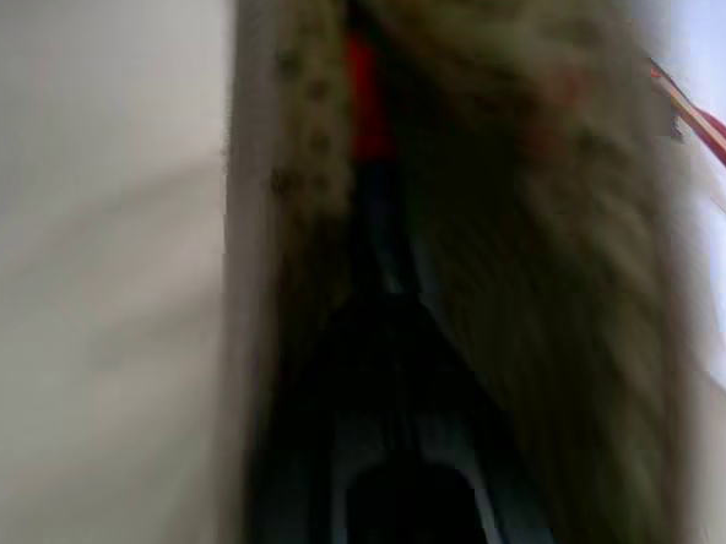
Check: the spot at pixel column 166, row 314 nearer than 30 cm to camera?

Yes.

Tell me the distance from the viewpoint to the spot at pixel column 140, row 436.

12.7 cm.

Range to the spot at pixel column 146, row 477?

12.4 cm.

